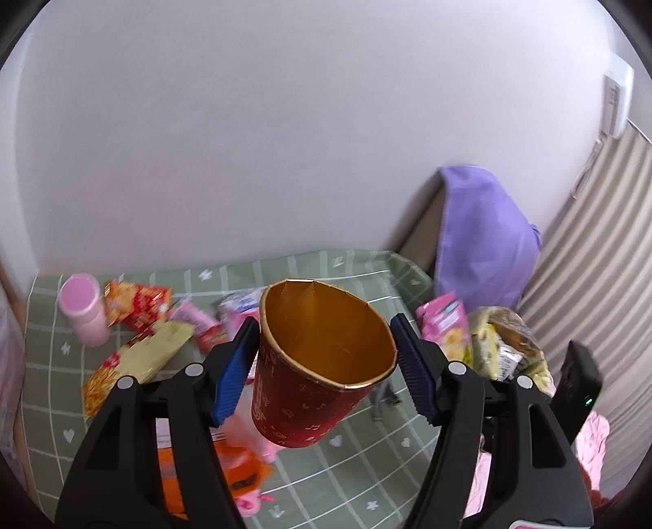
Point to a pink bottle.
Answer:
[84, 309]

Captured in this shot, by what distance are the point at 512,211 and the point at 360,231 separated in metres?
0.39

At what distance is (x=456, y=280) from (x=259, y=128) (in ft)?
1.33

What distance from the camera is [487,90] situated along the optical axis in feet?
0.89

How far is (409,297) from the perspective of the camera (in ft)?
1.50

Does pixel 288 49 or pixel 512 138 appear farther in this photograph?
pixel 512 138

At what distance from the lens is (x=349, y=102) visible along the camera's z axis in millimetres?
227

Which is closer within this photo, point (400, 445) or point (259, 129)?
point (259, 129)

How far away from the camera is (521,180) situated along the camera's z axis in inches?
21.84

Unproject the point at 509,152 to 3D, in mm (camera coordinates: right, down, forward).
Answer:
(435, -252, 422)

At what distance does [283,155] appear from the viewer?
24.5cm

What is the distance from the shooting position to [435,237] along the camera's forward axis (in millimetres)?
408

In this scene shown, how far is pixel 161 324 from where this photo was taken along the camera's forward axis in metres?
0.22

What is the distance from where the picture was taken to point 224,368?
7.9 centimetres

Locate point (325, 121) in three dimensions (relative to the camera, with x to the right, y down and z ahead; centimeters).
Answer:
(0.3, -14.7, 23.5)

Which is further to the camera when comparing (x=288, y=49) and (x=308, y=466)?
(x=308, y=466)

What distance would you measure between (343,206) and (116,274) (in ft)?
1.05

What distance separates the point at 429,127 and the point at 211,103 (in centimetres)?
27.9
